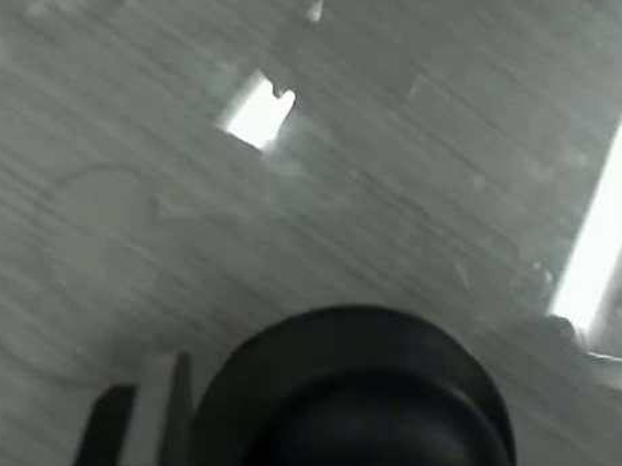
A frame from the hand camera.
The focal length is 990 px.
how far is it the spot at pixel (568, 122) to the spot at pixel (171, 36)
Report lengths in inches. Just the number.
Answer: 3.3
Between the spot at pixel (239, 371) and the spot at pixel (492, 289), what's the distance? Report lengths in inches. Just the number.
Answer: 2.8
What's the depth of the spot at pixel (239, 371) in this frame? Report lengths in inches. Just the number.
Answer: 6.4
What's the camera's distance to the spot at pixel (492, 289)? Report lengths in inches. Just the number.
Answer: 8.3
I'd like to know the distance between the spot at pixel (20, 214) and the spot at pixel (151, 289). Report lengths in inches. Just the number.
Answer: 1.2
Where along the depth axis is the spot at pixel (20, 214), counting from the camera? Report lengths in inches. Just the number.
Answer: 7.8
